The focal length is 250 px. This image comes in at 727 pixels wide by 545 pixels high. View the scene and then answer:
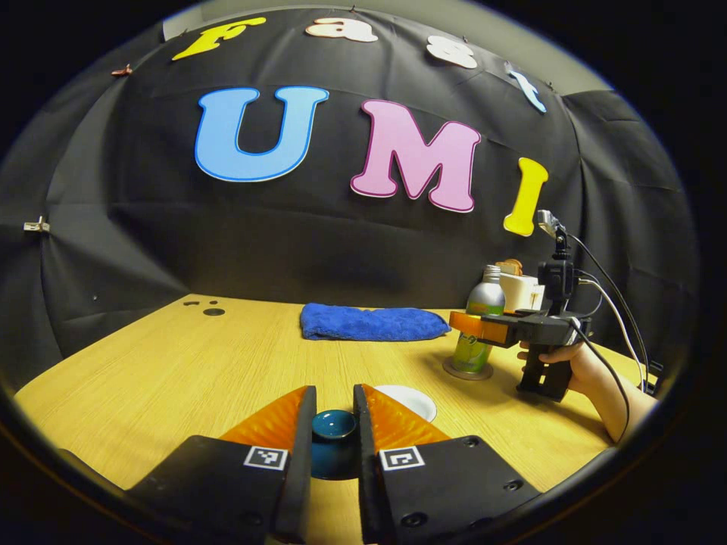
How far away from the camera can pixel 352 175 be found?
559 millimetres

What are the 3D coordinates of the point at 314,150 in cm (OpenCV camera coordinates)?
(-11.0, -34.1, 51.6)

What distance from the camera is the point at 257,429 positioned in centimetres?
7.8

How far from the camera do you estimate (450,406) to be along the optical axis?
26.5 cm

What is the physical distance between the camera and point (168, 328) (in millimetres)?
373

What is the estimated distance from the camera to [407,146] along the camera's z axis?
556 mm

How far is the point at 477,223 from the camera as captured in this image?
26.70 inches

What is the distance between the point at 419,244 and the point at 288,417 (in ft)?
2.056

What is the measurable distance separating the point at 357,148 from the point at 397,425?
24.50 inches

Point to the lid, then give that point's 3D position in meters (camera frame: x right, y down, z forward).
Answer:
[335, 439], at (-0.011, 0.092, 0.091)

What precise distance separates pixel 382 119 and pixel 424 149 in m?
0.142

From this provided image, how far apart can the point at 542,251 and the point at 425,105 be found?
70.3 centimetres

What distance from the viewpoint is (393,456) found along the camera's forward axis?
61 mm

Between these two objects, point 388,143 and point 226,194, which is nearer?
point 226,194

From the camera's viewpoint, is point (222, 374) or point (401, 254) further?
point (401, 254)

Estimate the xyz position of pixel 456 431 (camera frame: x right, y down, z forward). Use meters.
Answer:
(0.115, 0.206, 0.209)

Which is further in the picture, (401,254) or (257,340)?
(401,254)

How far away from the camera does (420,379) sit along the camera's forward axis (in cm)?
33.9
